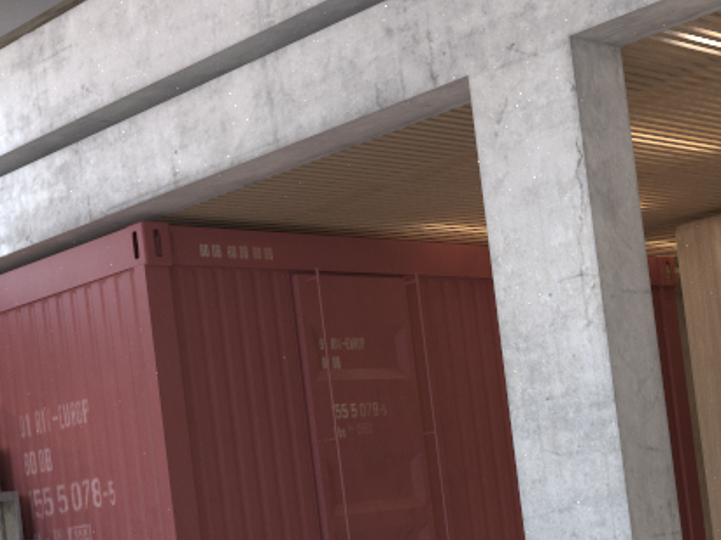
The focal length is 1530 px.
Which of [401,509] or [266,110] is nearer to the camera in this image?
[266,110]

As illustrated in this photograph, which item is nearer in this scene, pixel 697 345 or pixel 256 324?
pixel 256 324

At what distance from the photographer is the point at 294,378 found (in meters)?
8.73

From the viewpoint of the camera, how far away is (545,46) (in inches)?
241

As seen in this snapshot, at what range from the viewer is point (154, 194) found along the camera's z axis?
790 centimetres

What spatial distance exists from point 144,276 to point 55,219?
75cm

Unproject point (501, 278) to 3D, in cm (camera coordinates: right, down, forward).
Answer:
(57, 4, 624)

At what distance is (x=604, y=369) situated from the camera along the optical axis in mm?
5855

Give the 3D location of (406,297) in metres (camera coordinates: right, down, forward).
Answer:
(0.29, 0.18, 9.51)

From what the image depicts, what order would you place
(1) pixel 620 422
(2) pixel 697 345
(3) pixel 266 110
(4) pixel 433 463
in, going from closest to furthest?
(1) pixel 620 422
(3) pixel 266 110
(4) pixel 433 463
(2) pixel 697 345

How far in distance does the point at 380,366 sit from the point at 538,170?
3286 millimetres

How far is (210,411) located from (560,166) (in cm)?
296

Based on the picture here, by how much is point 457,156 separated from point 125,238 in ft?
5.99

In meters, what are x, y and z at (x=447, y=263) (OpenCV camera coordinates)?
(0.55, -0.04, 9.80)

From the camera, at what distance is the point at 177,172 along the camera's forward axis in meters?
7.77

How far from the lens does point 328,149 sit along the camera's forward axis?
7357 mm

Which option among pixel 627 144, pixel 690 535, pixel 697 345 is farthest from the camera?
pixel 690 535

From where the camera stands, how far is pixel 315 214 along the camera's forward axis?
28.9 ft

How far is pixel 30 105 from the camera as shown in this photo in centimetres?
873

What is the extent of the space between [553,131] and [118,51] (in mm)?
2929

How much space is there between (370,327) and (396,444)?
72cm

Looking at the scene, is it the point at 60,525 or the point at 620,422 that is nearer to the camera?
the point at 620,422

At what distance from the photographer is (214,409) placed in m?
8.29
